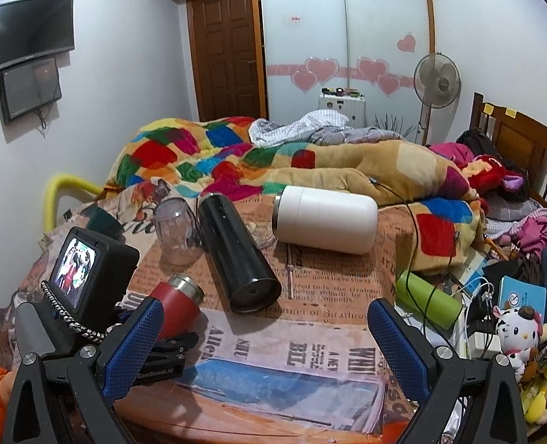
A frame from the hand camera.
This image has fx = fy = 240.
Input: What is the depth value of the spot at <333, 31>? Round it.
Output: approximately 1.5 m
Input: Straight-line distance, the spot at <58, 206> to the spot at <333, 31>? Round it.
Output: approximately 2.4 m
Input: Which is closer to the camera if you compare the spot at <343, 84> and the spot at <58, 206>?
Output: the spot at <58, 206>
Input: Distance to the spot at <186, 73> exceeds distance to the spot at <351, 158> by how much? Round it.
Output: approximately 1.7 m
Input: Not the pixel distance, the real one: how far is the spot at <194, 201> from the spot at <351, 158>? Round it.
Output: approximately 0.5 m
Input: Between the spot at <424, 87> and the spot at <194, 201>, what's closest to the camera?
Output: the spot at <194, 201>
